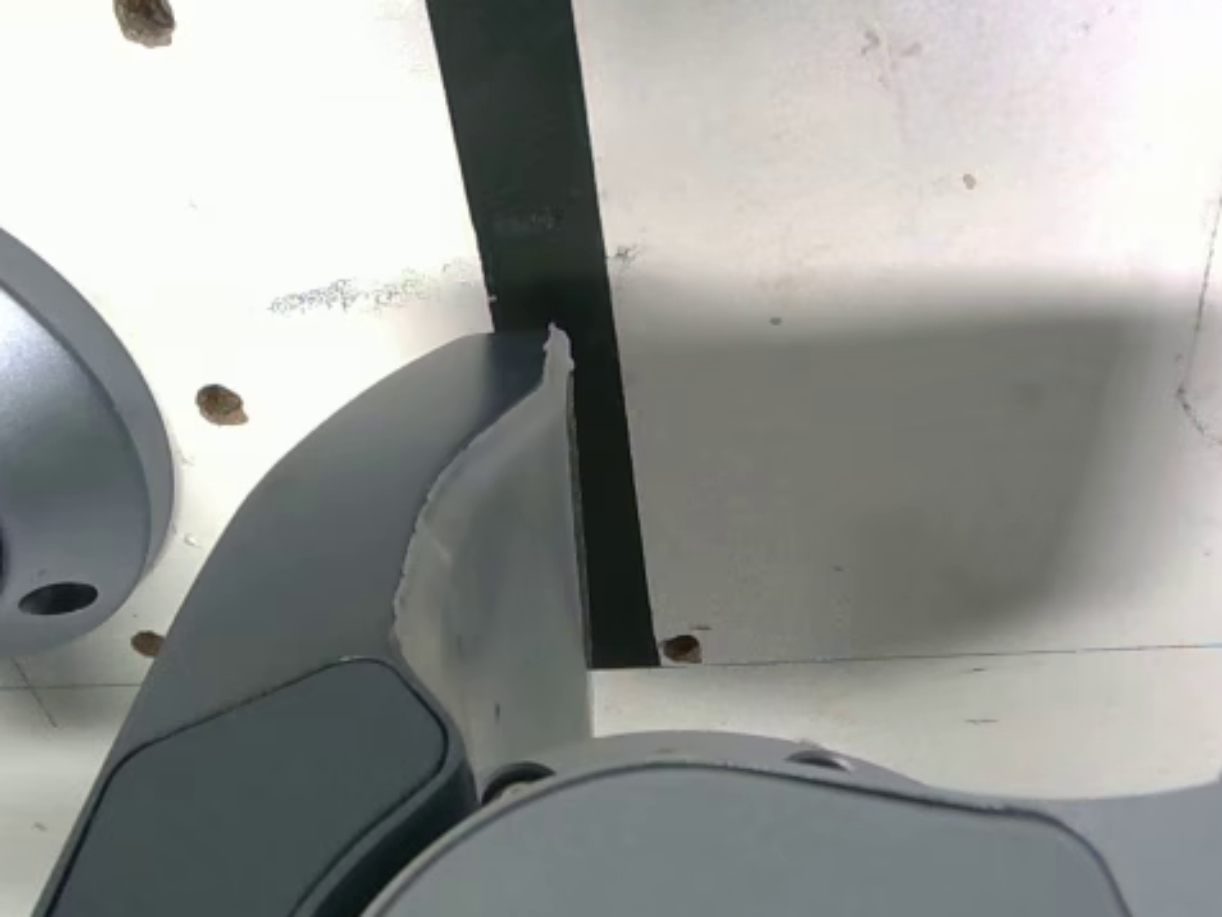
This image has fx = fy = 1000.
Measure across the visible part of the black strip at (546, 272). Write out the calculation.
True size ≈ 2.0 cm
Edges: (484, 281), (606, 265)
Size in pixels = sqrt((606 - 484)^2 + (281 - 265)^2) = 123 px
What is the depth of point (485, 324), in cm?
16.6
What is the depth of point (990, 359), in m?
0.164
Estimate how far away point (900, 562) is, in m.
0.190
